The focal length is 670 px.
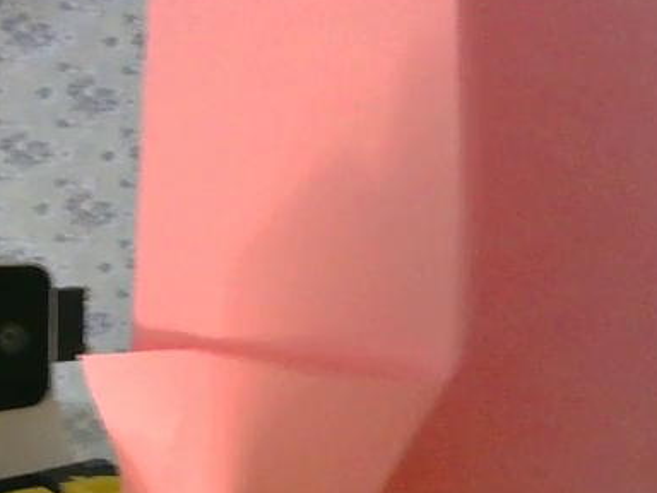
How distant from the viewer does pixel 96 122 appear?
660mm

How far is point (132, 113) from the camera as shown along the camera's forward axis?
0.673m

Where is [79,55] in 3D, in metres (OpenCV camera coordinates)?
(-0.249, -0.191, 0.650)

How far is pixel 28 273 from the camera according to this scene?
0.181 m

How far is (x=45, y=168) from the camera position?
2.109 ft

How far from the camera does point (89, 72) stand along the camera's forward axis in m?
0.655

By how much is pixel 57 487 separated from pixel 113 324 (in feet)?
1.767

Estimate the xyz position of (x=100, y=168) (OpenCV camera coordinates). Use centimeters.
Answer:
(-23.3, -8.0, 66.3)

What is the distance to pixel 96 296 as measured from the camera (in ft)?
2.193

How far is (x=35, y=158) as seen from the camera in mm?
638

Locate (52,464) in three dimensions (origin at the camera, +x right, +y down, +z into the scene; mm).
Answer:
(-82, 65, 188)

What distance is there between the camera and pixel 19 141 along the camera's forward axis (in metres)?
0.632

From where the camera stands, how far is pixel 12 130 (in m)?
0.629
